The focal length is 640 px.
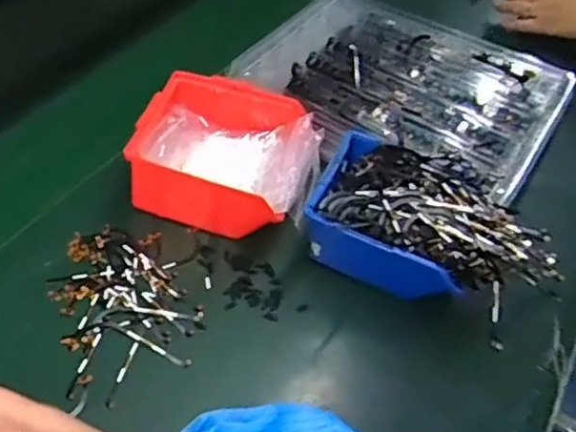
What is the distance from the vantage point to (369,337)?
488 millimetres

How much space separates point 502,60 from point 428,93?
94 millimetres

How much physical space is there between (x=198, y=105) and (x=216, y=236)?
126mm

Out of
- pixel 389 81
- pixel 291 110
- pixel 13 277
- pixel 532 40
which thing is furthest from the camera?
pixel 532 40

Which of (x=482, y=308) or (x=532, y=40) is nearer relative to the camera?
(x=482, y=308)

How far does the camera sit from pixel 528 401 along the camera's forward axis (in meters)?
0.483

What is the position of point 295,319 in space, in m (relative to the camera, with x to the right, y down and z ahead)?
(0.003, 0.078, 0.496)

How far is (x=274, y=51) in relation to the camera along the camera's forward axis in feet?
2.072

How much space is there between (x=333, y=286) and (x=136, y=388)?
0.170 metres

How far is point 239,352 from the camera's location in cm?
46.9

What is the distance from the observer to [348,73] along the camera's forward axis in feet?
2.053

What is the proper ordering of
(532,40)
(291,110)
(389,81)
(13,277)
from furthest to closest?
(532,40) > (389,81) > (291,110) > (13,277)

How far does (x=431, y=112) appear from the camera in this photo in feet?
1.982

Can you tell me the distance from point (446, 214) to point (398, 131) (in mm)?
117

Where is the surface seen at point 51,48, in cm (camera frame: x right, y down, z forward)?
(-50.2, -35.9, 128.6)

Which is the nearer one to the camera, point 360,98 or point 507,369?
point 507,369

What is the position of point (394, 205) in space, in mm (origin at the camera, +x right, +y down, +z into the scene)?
(78, -9, 503)

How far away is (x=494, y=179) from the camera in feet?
1.858

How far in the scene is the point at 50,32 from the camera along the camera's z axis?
50.16 inches

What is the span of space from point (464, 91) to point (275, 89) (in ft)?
0.579

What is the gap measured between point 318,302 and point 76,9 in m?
1.044

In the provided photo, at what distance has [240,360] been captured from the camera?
0.467 meters

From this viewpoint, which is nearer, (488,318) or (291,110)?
(488,318)
